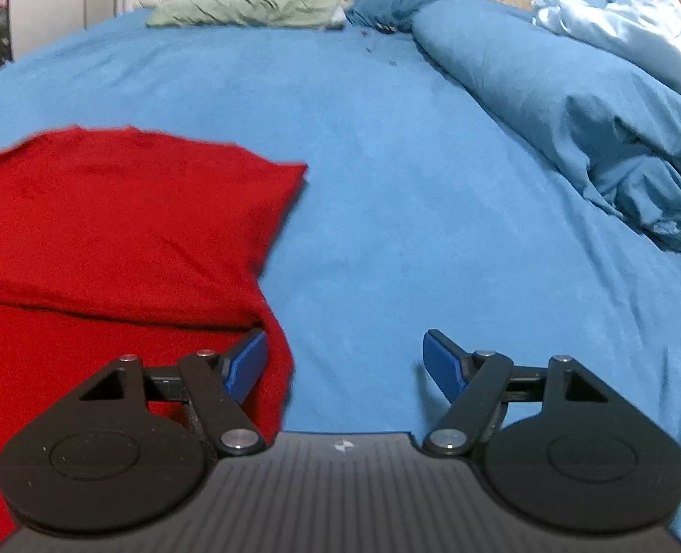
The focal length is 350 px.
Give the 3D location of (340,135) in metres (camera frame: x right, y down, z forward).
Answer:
(-0.001, -0.128, 0.302)

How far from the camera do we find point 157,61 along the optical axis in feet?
1.515

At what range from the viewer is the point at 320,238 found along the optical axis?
20.6cm

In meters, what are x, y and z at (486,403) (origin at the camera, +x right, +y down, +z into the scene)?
(0.032, 0.029, 0.070)

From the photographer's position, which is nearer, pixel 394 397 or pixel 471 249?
pixel 394 397

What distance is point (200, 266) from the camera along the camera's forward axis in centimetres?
15.9

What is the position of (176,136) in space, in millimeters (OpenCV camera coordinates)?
(-143, -120, 266)

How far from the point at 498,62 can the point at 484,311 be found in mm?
402

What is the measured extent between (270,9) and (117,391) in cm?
105.8

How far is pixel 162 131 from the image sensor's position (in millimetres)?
269

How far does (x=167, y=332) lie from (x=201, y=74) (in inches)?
16.95

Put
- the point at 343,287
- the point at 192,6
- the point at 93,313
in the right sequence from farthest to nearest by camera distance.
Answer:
the point at 192,6 > the point at 343,287 > the point at 93,313

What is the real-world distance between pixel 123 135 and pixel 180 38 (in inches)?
23.56

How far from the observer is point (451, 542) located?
0.120ft

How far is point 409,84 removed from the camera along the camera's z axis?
18.54 inches

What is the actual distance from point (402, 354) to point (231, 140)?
0.220 metres

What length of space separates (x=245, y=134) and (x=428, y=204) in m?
0.167

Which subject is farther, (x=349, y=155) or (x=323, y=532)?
(x=349, y=155)

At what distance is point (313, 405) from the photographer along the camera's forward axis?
140 mm

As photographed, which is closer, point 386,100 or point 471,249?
point 471,249

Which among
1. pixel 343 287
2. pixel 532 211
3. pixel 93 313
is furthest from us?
pixel 532 211

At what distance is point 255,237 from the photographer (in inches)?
7.32

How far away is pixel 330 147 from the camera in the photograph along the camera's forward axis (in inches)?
11.19
